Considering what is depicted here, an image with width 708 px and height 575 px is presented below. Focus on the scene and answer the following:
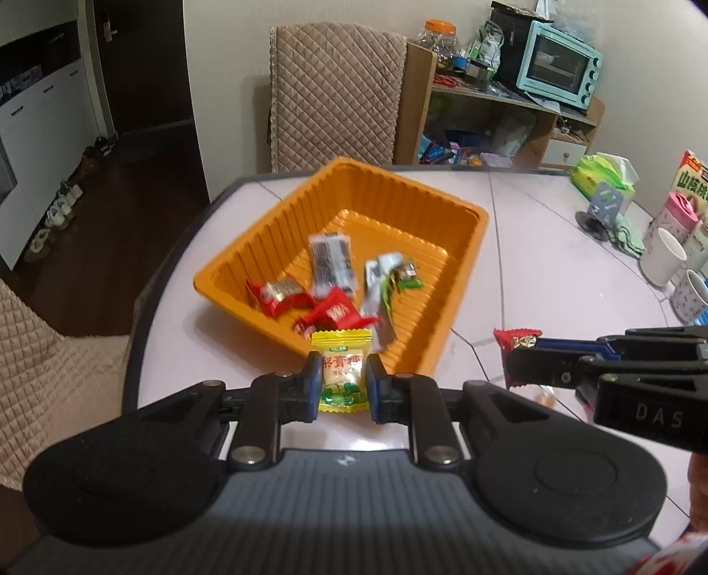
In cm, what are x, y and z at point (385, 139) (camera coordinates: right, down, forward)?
(13.8, -49.6, 108.2)

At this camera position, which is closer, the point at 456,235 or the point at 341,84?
the point at 456,235

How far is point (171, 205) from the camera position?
162.9 centimetres

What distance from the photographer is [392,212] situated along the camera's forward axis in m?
0.43

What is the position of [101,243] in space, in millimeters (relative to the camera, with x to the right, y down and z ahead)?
(-1317, -201, 1416)

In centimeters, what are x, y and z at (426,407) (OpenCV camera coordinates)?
(2.2, 3.5, 8.5)

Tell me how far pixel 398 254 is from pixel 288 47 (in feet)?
2.75

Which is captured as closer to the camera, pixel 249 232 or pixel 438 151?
pixel 249 232

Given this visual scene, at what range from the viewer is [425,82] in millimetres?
832

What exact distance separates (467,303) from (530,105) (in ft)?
3.26

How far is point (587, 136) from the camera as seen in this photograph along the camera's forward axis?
1.08m

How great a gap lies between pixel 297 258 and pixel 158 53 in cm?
265.1

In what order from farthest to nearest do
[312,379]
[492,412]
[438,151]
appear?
1. [438,151]
2. [312,379]
3. [492,412]

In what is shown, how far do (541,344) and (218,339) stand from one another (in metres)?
0.28

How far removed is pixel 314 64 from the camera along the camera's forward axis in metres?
0.86

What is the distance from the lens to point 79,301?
116.2cm

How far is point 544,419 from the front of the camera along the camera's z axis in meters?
0.06

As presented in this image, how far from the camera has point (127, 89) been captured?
1954 millimetres

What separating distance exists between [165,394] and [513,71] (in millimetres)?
1372

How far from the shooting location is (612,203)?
1.478 feet

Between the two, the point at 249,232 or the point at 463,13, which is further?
the point at 463,13

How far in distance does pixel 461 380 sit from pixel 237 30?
4.052ft

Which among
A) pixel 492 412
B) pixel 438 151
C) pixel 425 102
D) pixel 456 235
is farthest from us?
pixel 438 151
